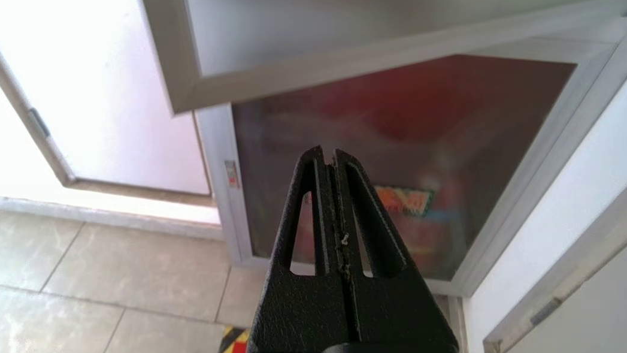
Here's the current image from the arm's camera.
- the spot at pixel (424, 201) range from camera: 87.5 centimeters
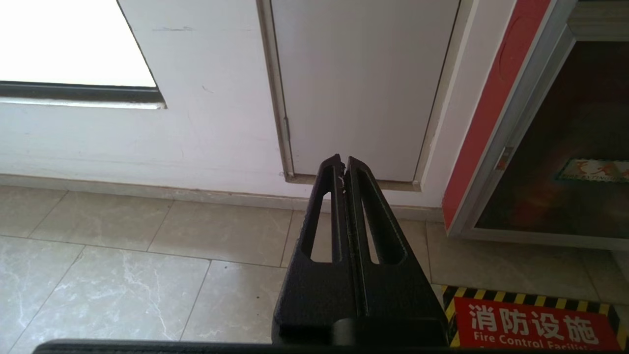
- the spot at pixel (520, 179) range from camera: 95.4 centimeters
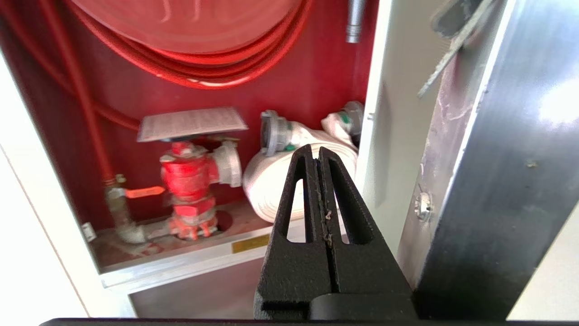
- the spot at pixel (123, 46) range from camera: 49.6 centimeters
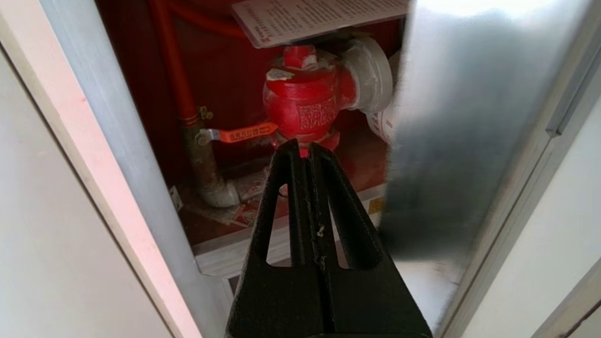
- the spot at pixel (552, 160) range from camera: 71.9 centimeters
